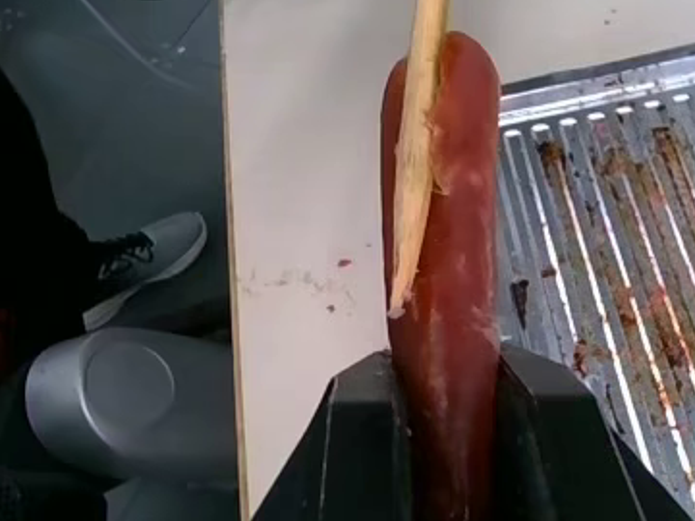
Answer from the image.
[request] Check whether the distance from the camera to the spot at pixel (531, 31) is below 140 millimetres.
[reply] no
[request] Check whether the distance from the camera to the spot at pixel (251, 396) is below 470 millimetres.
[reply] yes
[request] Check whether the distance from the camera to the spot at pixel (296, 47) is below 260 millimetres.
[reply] no
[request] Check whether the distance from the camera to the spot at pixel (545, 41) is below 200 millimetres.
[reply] no
